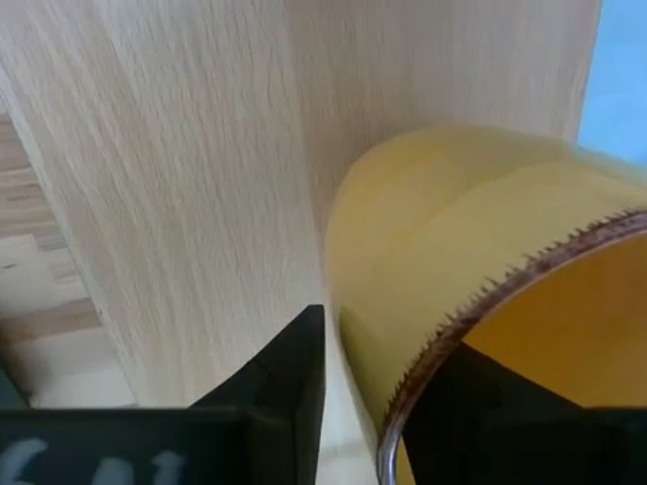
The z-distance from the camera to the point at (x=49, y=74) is 12.9 cm.
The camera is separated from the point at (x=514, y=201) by 7.6 cm.
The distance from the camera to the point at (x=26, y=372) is 34.7 cm.
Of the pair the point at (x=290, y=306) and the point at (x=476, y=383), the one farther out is the point at (x=290, y=306).
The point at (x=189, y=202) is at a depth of 15.7 cm.
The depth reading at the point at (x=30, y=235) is 29.6 cm.
